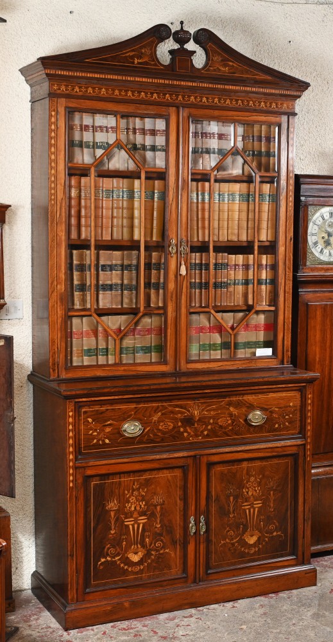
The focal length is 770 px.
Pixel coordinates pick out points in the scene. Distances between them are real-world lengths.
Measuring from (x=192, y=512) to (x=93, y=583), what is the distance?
53 cm

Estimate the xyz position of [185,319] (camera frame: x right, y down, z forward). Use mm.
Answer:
(87, -7, 3561)

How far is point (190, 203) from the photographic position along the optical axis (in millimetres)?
3541

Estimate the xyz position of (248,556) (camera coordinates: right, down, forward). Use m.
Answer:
(0.39, 1.12, 3.63)

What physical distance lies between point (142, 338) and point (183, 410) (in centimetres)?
38

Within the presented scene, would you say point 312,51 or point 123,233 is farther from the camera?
point 312,51

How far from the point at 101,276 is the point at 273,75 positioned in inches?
49.6

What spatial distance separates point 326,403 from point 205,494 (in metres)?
0.99

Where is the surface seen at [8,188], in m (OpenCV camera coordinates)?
(-0.74, -0.62, 3.59)

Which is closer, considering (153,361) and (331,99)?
(153,361)

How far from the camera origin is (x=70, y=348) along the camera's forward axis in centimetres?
339

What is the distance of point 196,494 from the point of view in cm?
348

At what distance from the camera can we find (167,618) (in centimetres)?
342

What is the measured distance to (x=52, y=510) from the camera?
345cm

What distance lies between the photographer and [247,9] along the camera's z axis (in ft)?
13.3

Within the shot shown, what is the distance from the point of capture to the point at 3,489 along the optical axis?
3395 millimetres

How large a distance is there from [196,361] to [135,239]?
2.10 ft

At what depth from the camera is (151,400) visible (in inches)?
132

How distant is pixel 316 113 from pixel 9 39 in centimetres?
172

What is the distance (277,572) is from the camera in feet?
12.1

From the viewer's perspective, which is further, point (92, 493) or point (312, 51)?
point (312, 51)
